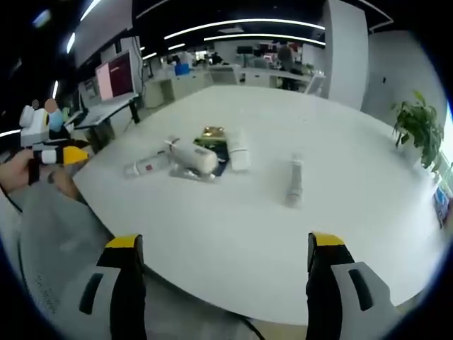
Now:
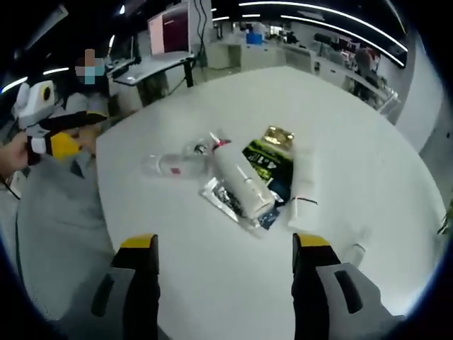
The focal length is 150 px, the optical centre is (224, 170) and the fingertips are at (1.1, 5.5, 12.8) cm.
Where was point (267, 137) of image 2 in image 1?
[205, 134]
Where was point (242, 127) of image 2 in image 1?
[186, 133]
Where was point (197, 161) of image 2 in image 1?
[162, 157]
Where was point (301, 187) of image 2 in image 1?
[234, 146]
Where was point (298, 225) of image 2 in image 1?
[237, 166]
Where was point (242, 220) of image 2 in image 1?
[202, 177]
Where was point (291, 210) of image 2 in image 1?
[231, 160]
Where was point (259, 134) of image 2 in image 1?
[199, 133]
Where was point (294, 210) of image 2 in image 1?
[232, 158]
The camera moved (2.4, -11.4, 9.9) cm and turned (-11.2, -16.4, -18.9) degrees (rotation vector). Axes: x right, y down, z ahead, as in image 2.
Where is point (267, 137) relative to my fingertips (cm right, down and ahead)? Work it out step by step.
Match in image 1: (205, 134)
Lens distortion: small
Corrected for the turn = (205, 134) rotated by (11.2, 16.4, 18.9) degrees = (267, 103)
Disparity in y = 103 - 137 = -34 px
Pixels from centre = 103 - 170 = -67 px
Depth = (focal length × move down - pixels from centre × move ahead) / disparity = (150 × (-11.4) - (-67) × 9.9) / (-34) = (-1710 - (-663.3)) / (-34) = -1046.7 / (-34) = 30.8 cm
Right of the camera ≈ 9.4 cm
Down from the camera ≈ -7.1 cm
Offset = (right, down, depth) - fingertips = (9.4, -7.1, 30.8) - (1.1, 5.5, 12.8) = (8.3, -12.6, 18.0) cm
Between the fingers? no
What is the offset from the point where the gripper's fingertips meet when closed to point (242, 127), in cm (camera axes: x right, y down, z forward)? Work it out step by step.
Match in image 1: (186, 133)
Lens distortion: small
Corrected for the turn = (186, 133) rotated by (11.2, 16.4, 18.9) degrees = (248, 97)
Disparity in y = 97 - 127 = -30 px
Pixels from centre = 97 - 170 = -73 px
Depth = (focal length × move down - pixels from centre × move ahead) / disparity = (150 × (-11.4) - (-73) × 9.9) / (-30) = (-1710 - (-722.7)) / (-30) = -987.3 / (-30) = 32.9 cm
Right of the camera ≈ 4.1 cm
Down from the camera ≈ -9.7 cm
Offset = (right, down, depth) - fingertips = (4.1, -9.7, 32.9) - (1.1, 5.5, 12.8) = (3.0, -15.2, 20.1) cm
Between the fingers? no
